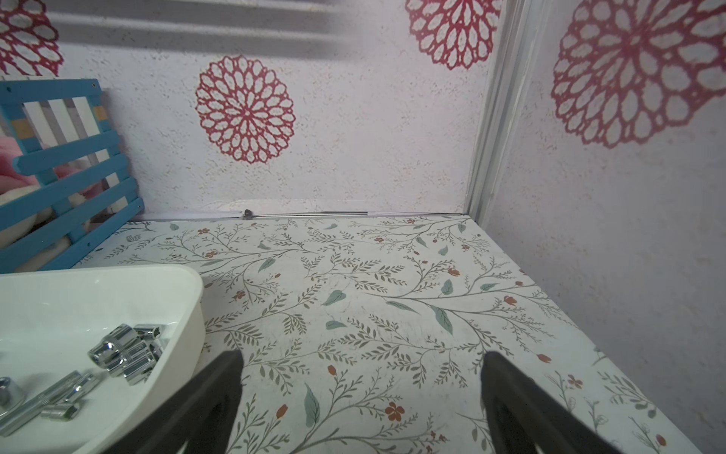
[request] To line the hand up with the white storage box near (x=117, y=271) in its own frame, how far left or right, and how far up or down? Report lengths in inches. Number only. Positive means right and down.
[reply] (-9.5, 2.5)
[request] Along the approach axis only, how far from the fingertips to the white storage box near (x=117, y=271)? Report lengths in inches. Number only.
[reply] 5.5
